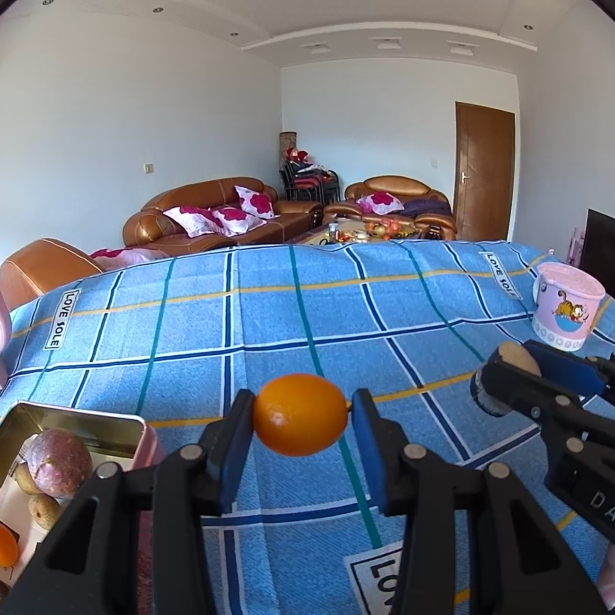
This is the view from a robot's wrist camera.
1. Not the length, the width: how wide is the small orange fruit at (299,410)? Report lengths in cm. Digits only.
3.7
